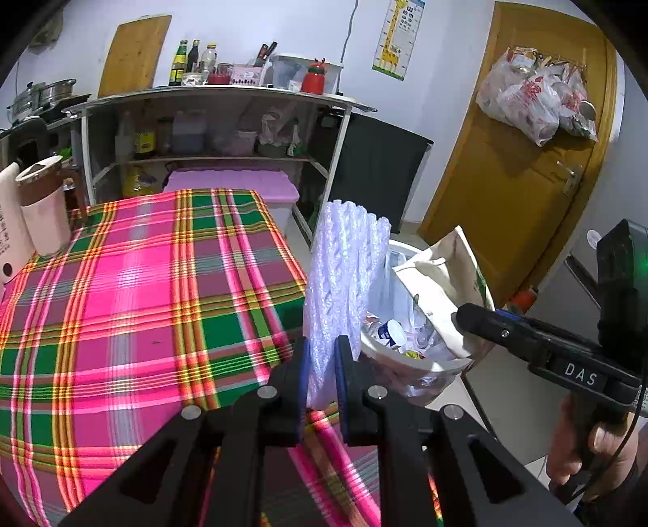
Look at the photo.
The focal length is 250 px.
Input: Tell me how far it is between pixel (x=260, y=155) and the foam sheet at (x=344, y=260). I need it in cm. No need to be exact. Don't use digits.
Output: one hundred eleven centimetres
Input: Of the two, the foam sheet at (x=344, y=260) and the bench at (x=142, y=284), which is closest to the camera?
Output: the foam sheet
Input: How much distance separates the camera from pixel (x=319, y=465), in cm? No need to be exact. Don't use digits.
Output: fourteen centimetres
Input: Which has more distance from the camera: pixel (x=212, y=383) or pixel (x=493, y=225)?
Output: pixel (x=493, y=225)
Input: In terms of depth, which comes first from the camera: pixel (x=286, y=129) or pixel (x=261, y=206)?
Output: pixel (x=261, y=206)
Input: Let me check the distance from pixel (x=419, y=402) to the bench at (x=142, y=284). I need it in cm. No need to be exact. Don't use digits.
Output: thirty-five centimetres
Input: Which is farther out, pixel (x=419, y=402) or pixel (x=260, y=155)?
Output: pixel (x=260, y=155)
